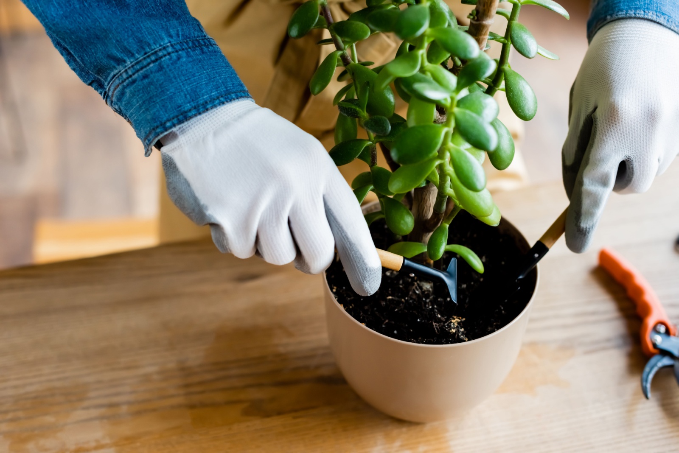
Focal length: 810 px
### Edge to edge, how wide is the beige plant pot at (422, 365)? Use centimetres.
Roughly 14.4 cm.

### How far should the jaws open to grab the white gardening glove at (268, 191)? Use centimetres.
Roughly 9.5 cm.

